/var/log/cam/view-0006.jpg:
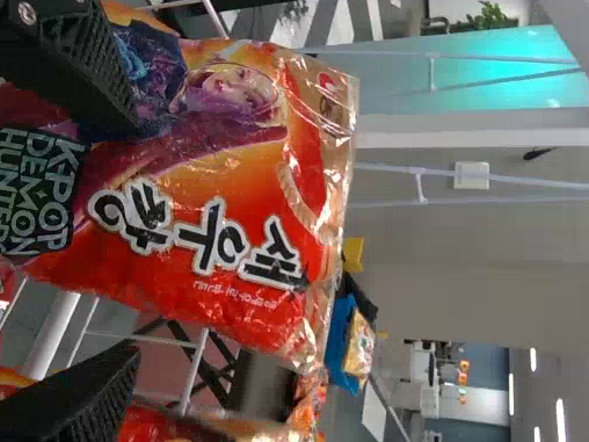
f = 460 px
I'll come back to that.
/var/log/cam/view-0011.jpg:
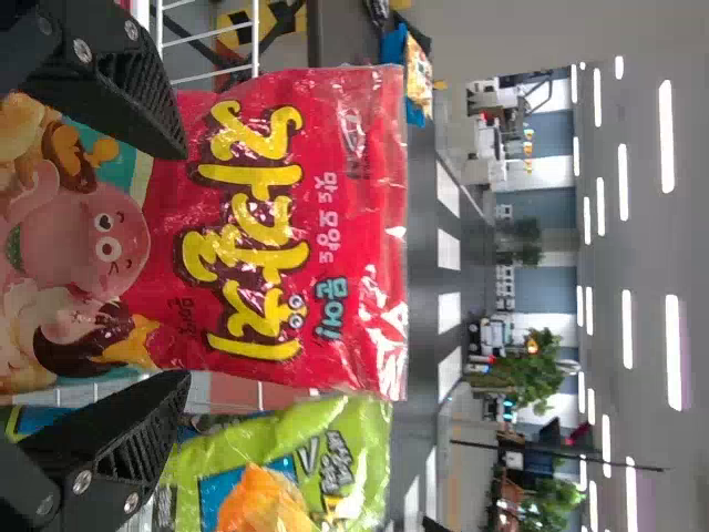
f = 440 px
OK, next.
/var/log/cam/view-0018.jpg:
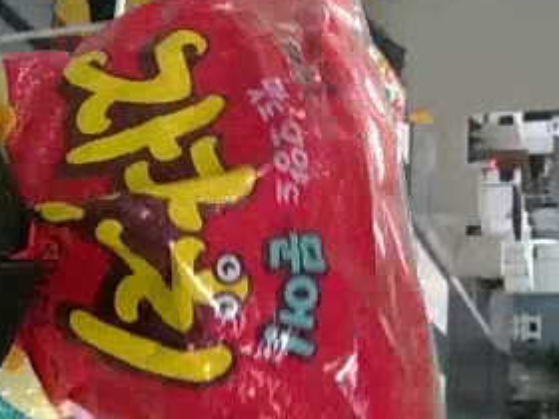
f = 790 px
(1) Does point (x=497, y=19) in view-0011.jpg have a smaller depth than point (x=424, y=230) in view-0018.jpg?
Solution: yes
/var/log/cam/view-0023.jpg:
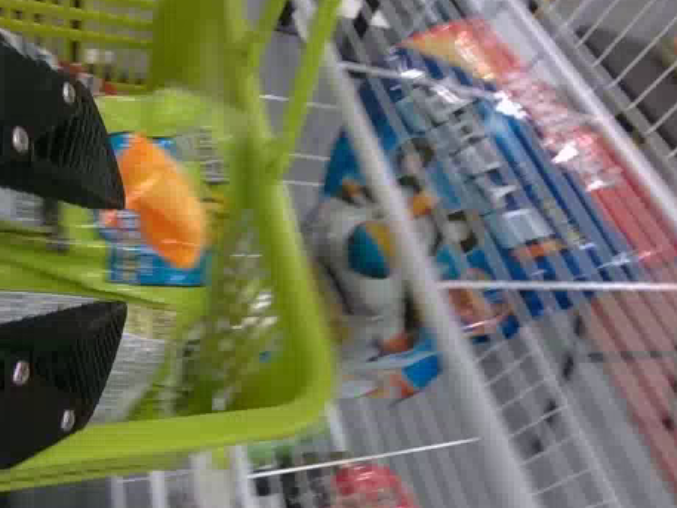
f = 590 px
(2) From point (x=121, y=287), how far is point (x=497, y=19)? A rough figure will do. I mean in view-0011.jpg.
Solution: around 6 ft
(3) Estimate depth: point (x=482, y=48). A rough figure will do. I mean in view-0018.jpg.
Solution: around 6 ft
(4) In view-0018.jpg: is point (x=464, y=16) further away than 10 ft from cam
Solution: no
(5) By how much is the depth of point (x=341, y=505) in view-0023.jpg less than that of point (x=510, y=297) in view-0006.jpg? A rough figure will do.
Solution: 4 ft
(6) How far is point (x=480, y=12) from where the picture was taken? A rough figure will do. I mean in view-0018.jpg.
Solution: around 6 ft
